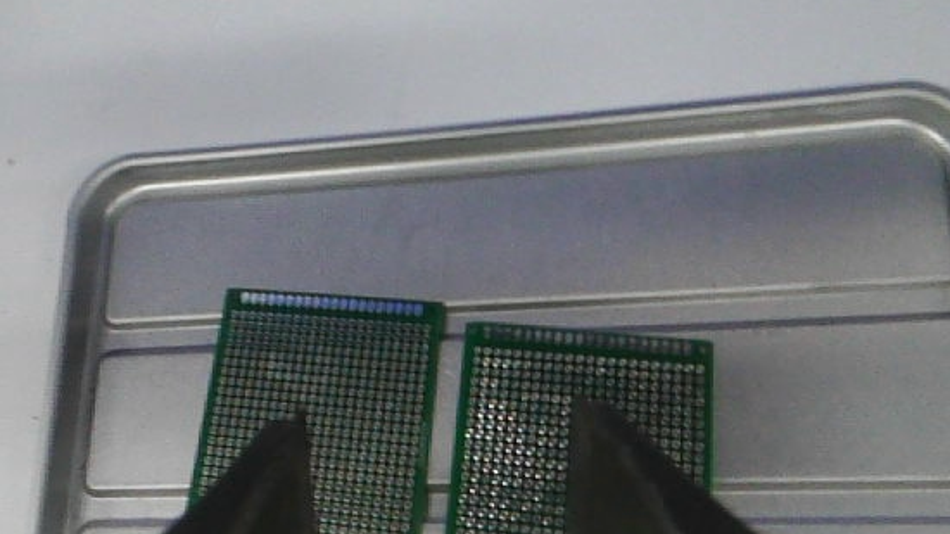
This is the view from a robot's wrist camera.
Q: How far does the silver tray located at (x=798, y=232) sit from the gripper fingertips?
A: The gap is 0.134 meters.
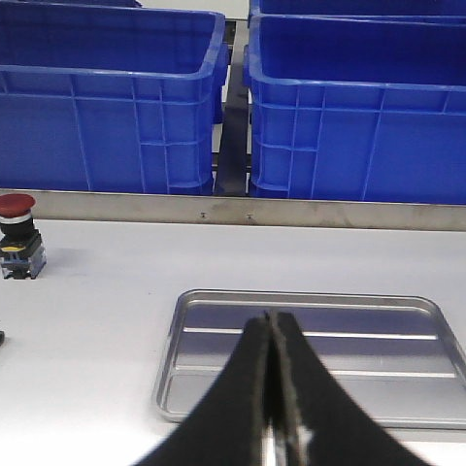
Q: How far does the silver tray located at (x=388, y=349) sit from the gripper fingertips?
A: The gap is 0.305 meters.
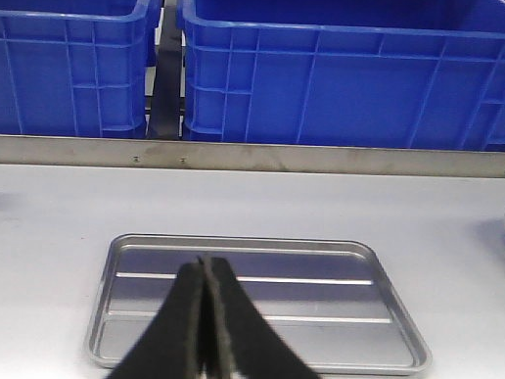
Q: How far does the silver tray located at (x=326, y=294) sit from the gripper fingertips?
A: The gap is 0.306 meters.
